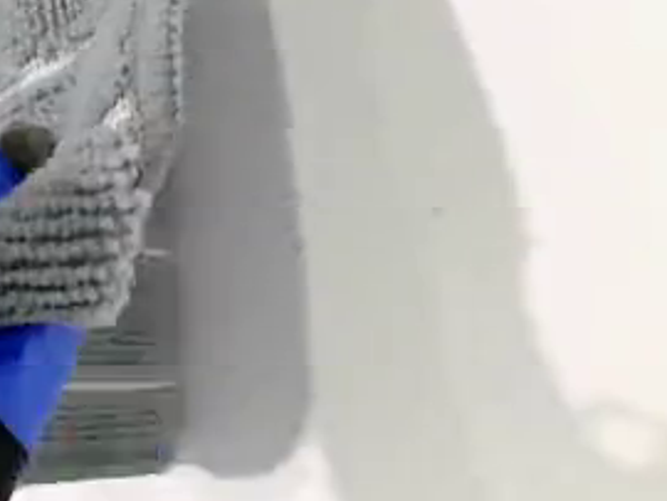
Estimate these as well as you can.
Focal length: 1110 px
**Tell me how far into the scene the surface at [188, 97] sits, measured from the camera. Report lengths in centimetres.**
Approximately 22.5 centimetres.

**what is distance of the surface at [453, 415] to the camera
Report lengths in centimetres.**
21.7 centimetres from the camera.

**How far away from the viewer does the surface at [339, 484] sit? Report lengths in centimetres.**
23.2 centimetres, roughly.

**What's the depth to the surface at [453, 484]? Report lengths in centimetres.**
22.0 centimetres from the camera.

**Quick one: depth of the surface at [374, 95]? Report lengths in centimetres.**
20.7 centimetres.

**Estimate how far the surface at [440, 250] lies from the surface at [339, 484] in the physical scene. Report lengths in centimetres.**
~5.5 centimetres

